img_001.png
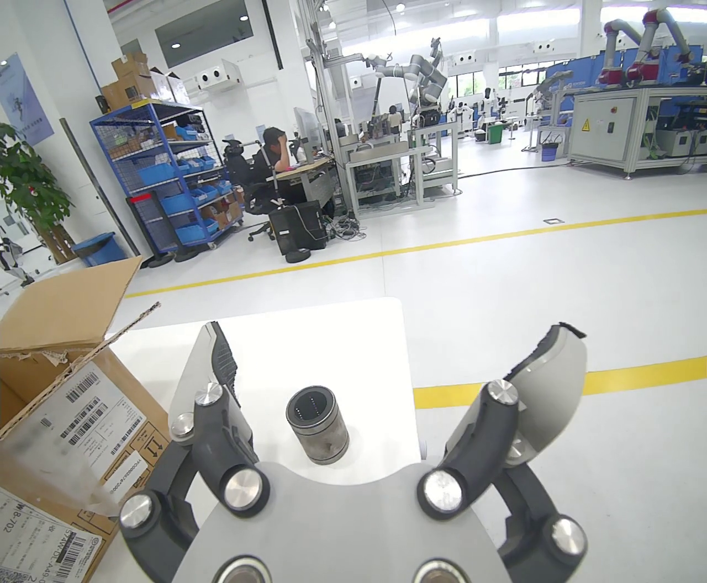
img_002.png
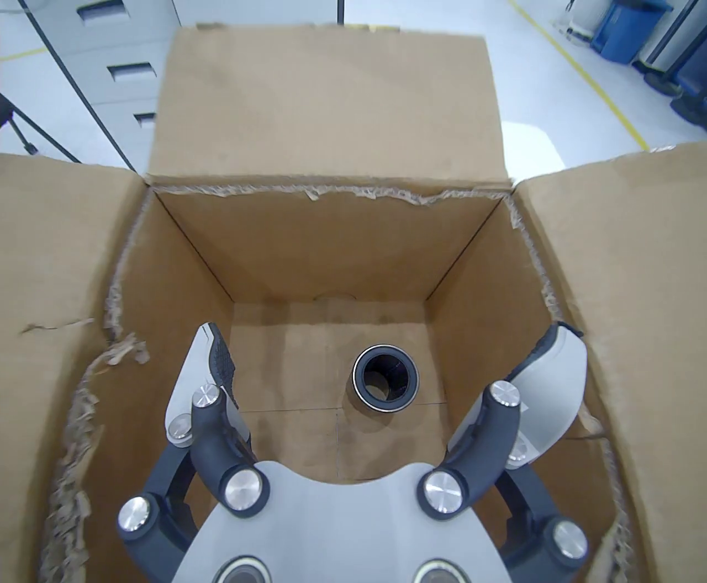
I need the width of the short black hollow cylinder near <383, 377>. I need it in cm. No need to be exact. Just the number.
5
